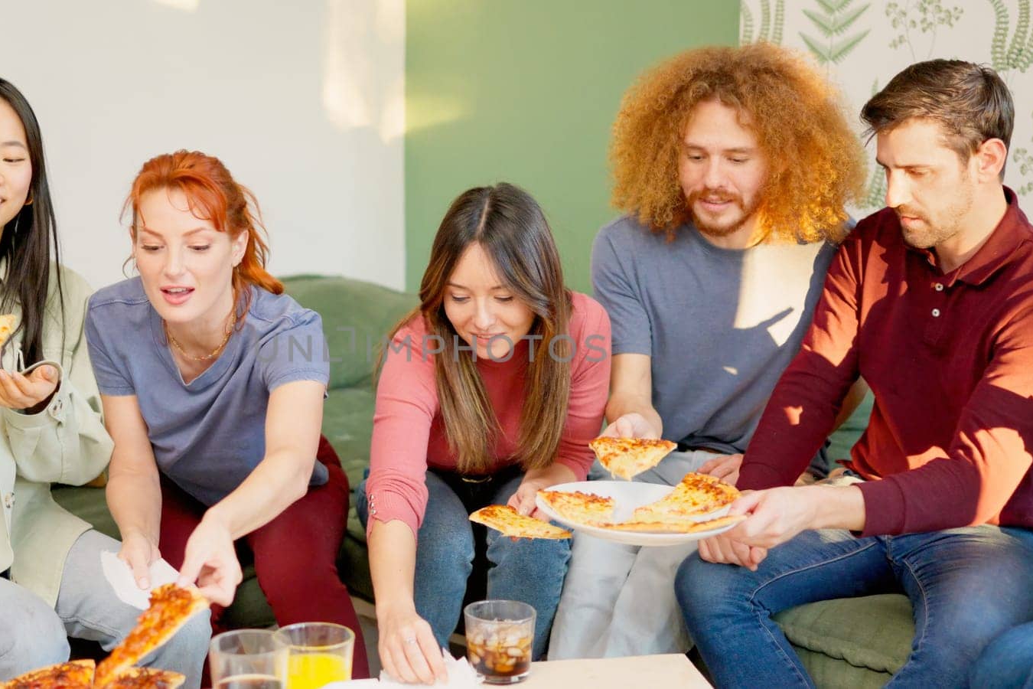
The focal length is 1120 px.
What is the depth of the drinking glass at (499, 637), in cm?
150.7
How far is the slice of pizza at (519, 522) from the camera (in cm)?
186.6
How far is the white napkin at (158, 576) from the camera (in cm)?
180.1
